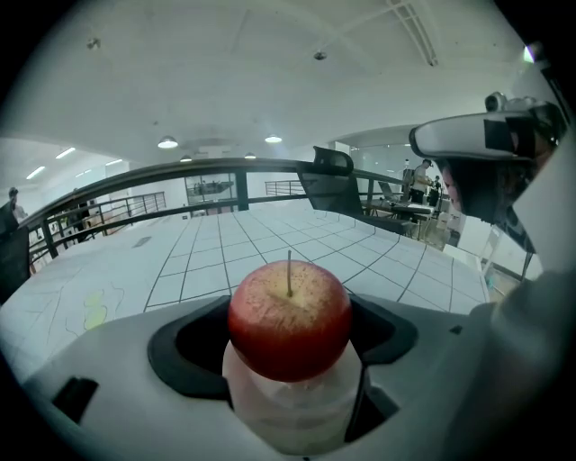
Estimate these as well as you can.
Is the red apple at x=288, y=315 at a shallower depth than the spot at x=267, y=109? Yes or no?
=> Yes
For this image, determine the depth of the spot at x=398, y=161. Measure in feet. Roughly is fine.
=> 11
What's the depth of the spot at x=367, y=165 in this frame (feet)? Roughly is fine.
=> 13
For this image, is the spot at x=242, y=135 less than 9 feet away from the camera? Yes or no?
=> No
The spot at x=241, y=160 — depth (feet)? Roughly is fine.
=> 2
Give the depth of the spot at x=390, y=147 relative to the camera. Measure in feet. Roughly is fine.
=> 11
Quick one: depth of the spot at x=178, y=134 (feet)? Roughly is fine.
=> 10
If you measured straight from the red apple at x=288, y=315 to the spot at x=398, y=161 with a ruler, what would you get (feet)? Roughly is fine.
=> 17
